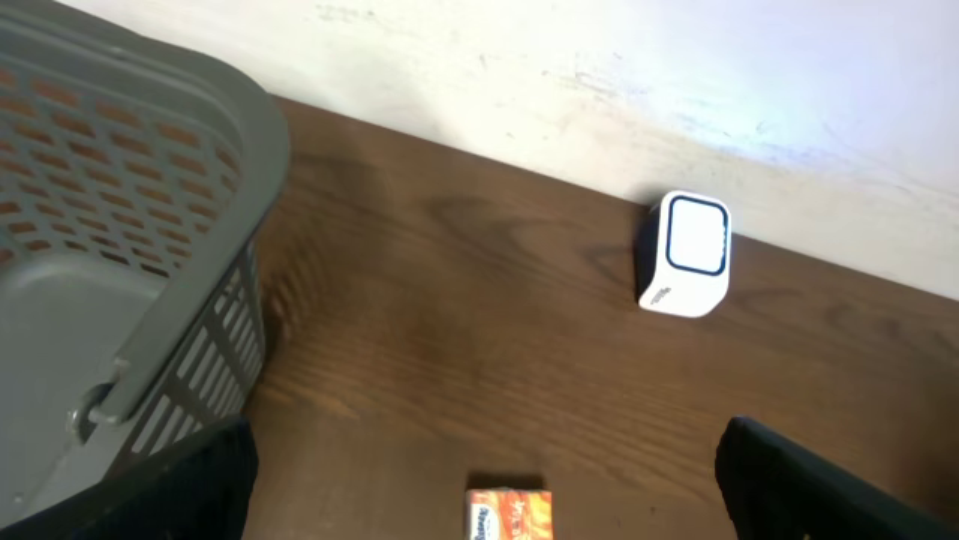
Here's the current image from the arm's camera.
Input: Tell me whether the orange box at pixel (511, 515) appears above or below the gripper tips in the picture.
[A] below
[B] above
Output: A
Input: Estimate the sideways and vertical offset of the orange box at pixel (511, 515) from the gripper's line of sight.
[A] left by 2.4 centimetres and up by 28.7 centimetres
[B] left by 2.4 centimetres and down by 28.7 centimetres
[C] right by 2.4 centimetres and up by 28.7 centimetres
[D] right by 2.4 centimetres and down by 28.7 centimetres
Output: D
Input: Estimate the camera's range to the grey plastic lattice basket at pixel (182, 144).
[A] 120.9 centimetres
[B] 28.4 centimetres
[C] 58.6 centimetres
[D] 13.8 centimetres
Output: B
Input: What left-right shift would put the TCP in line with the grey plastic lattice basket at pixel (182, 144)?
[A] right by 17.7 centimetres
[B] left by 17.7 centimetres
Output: B
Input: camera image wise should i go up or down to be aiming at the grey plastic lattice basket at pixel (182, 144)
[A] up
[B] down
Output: A
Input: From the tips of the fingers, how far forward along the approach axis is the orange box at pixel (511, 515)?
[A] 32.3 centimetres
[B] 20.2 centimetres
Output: B
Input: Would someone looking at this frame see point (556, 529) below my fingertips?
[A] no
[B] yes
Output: B
